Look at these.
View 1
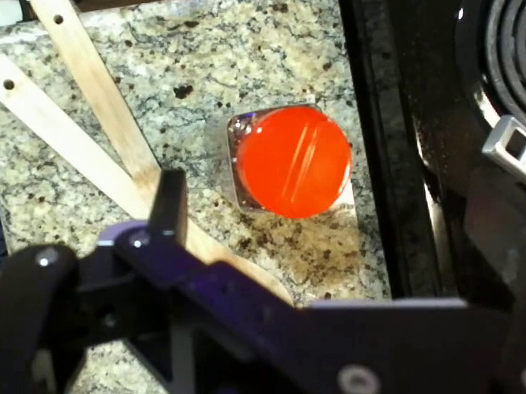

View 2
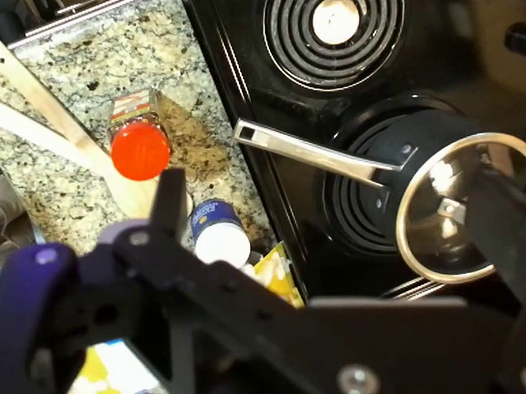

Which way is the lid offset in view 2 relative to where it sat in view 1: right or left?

left

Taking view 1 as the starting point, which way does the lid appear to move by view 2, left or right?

left

